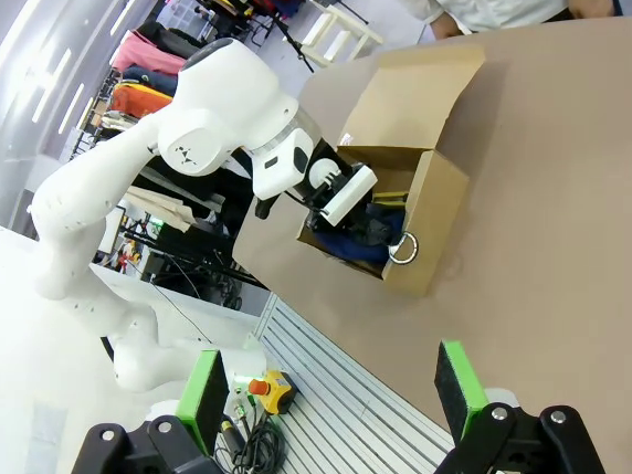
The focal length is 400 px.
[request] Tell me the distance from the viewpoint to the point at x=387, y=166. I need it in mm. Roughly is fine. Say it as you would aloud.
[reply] six hundred eighty millimetres
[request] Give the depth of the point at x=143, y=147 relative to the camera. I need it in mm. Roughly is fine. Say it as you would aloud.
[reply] four hundred ninety-three millimetres
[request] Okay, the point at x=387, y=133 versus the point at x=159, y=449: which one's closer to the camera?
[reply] the point at x=159, y=449
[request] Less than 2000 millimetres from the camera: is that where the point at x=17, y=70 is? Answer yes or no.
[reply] no
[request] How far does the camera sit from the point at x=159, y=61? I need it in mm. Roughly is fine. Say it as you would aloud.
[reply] one thousand eight hundred fifty-one millimetres
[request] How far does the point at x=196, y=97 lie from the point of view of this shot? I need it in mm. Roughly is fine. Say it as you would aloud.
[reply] four hundred twenty-seven millimetres
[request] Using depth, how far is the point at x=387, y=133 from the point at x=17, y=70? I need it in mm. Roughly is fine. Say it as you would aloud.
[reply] three thousand nine hundred thirty-one millimetres
